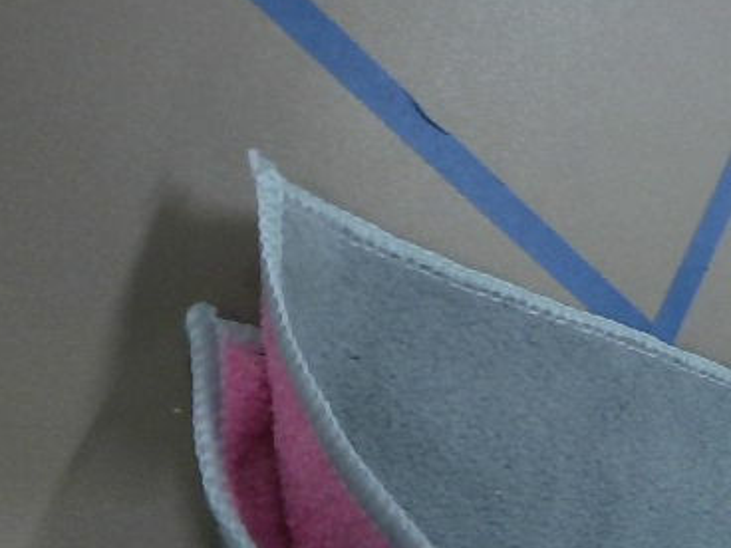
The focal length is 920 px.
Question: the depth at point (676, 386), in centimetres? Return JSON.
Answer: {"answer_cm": 25}

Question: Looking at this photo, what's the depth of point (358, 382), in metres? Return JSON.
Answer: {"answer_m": 0.21}

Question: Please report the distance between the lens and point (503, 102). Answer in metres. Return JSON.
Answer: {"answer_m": 0.23}

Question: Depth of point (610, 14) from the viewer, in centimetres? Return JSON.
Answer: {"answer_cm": 25}

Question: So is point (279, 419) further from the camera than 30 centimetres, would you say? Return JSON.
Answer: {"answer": false}

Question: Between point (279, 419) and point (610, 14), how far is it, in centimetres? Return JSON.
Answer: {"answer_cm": 15}

